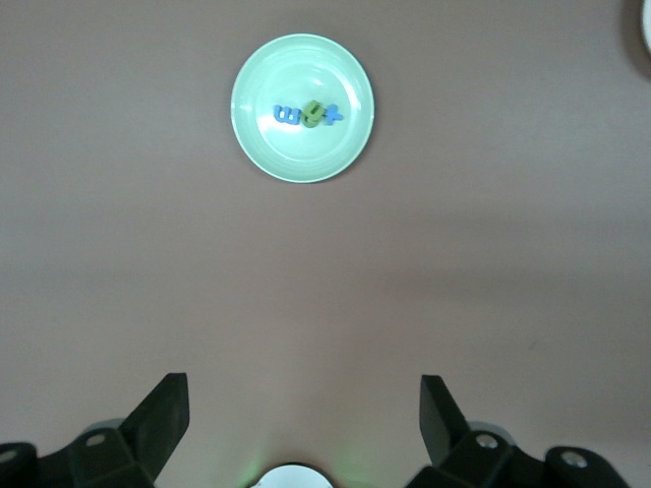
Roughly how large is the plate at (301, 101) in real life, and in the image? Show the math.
Physical span ~ 19.9 cm
Edges: (302, 34), (302, 182)
Span in the image = 182 - 34 = 148 px
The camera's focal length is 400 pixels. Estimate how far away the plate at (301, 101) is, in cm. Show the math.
Distance from the camera = focal length * physical span / span in the image = 400 * 19.9 / 148 = 53.8 cm
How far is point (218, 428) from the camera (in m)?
0.69
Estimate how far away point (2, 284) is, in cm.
64.9
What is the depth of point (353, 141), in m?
0.56
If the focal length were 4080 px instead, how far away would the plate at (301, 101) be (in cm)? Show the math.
Distance from the camera = focal length * physical span / span in the image = 4080 * 19.9 / 148 = 548.6 cm
